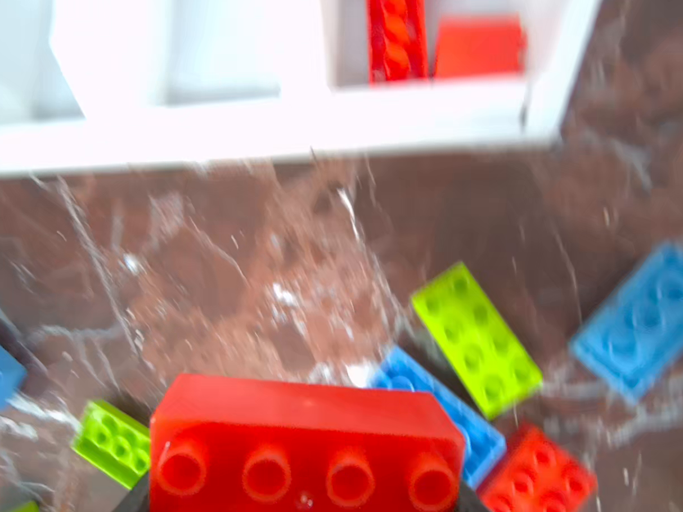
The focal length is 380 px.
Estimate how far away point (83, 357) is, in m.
0.269
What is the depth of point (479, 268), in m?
0.213
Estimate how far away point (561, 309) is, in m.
0.201
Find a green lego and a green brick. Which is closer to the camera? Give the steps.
Green lego: at (112, 442), depth ≈ 24.4 cm
Green brick: at (486, 355), depth ≈ 18.9 cm
Comparison: 18.9 < 24.4
Closer: green brick
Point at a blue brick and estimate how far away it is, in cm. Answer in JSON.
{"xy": [659, 311], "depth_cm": 18.0}
